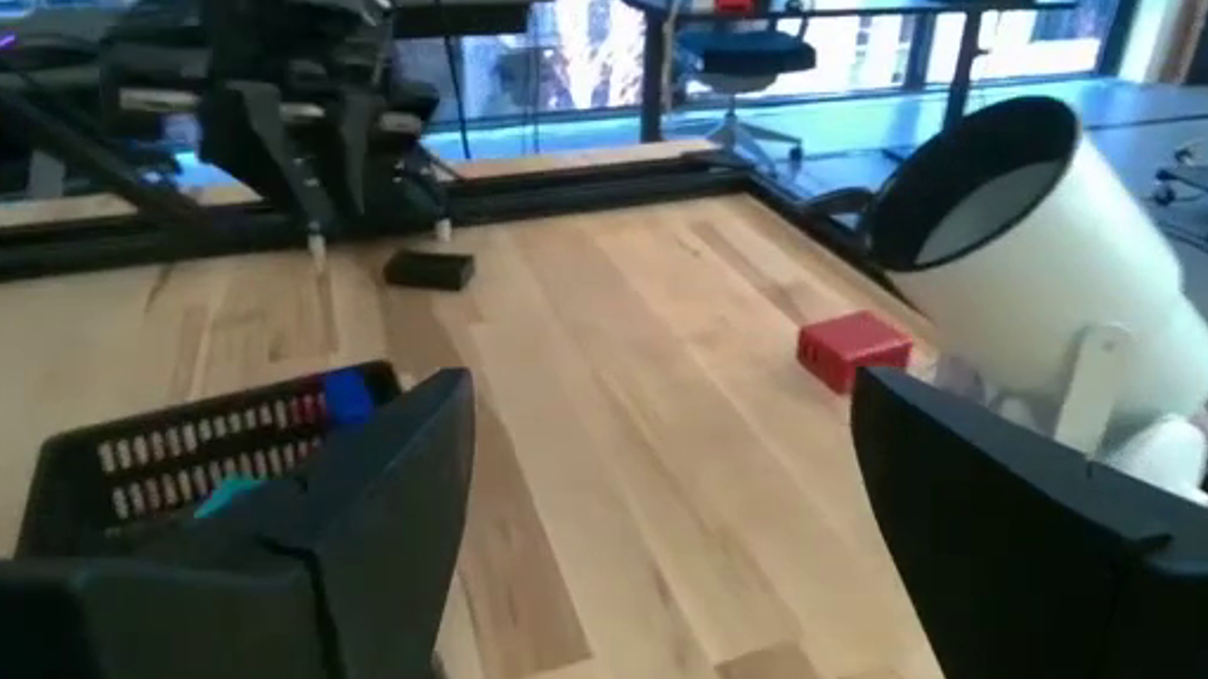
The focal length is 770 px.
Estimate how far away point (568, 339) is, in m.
0.518
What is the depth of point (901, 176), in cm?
39.5
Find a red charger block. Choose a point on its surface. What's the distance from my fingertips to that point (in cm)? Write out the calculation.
Where the fingertips would meet: at (680, 393), depth ~ 10.9 cm
Red charger block: at (845, 344), depth ~ 46.9 cm
Forward = object depth - fingertip depth = 46.9 - 10.9 = 36.0 cm
Right of the fingertips ~ 13.6 cm
Down from the fingertips ~ 3.2 cm
Straight-line distance = sqrt(forward**2 + right**2 + down**2) = sqrt(36.0**2 + 13.6**2 + 3.2**2) = 38.6 cm
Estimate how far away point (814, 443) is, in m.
0.426
